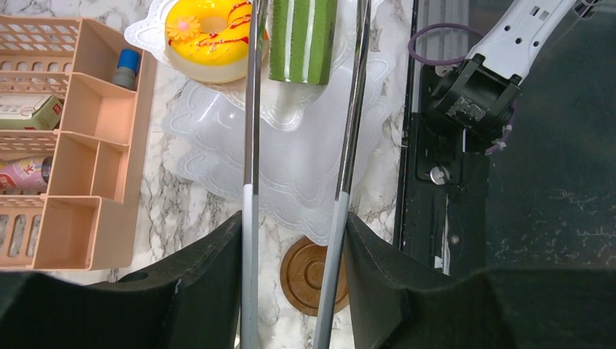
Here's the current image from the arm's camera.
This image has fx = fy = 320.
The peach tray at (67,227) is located 15 inches from the end effector's fingertips.
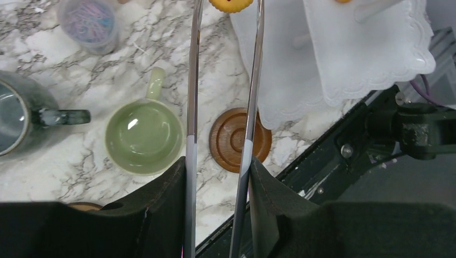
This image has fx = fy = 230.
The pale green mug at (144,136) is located 8 inches from the end effector's fingertips.
